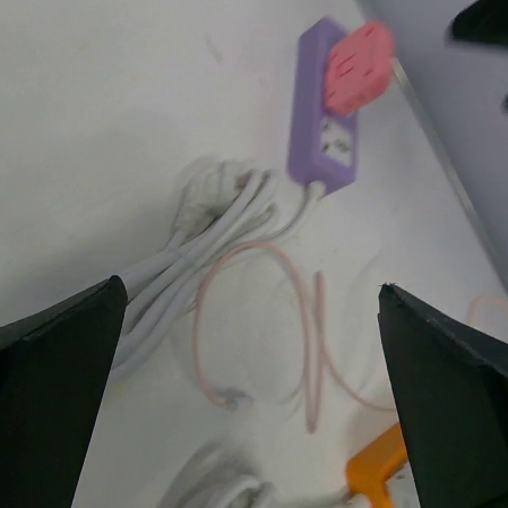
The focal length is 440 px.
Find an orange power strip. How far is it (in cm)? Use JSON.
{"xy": [382, 463], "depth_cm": 31.0}
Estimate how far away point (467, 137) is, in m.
0.57
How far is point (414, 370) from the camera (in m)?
0.11
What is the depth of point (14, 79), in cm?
23.5
